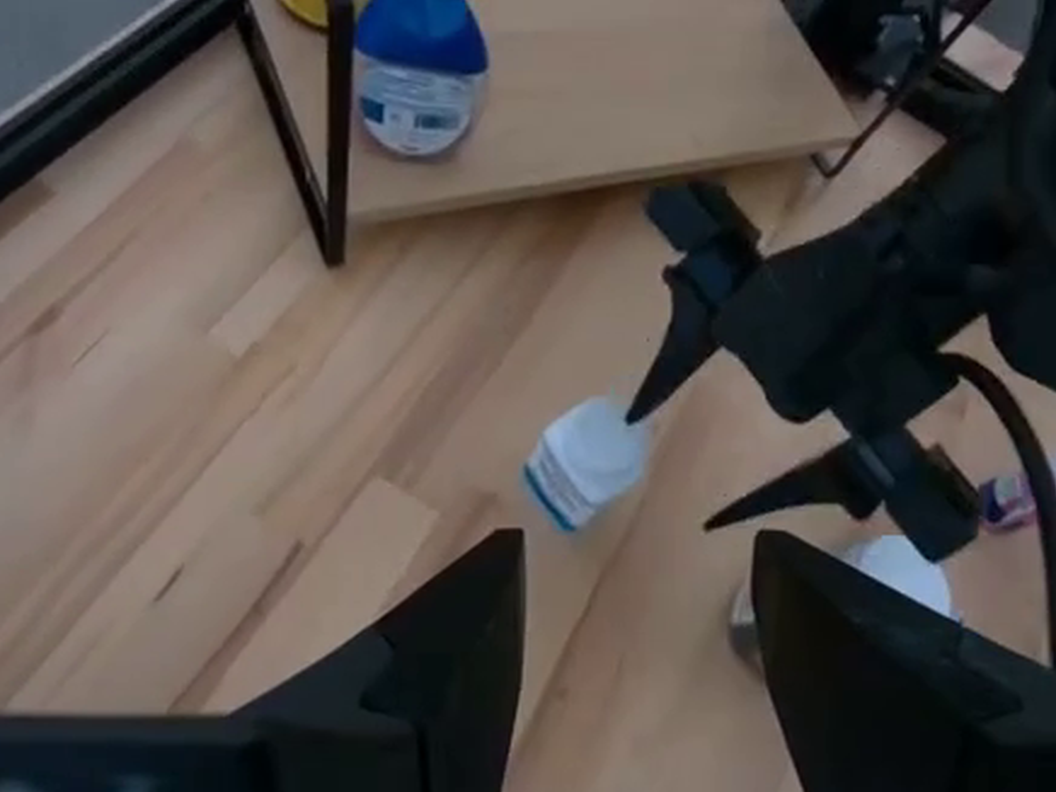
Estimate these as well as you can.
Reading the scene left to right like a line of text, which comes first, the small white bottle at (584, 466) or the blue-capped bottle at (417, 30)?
The blue-capped bottle.
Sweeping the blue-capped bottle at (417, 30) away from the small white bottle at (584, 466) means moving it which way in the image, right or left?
Left.
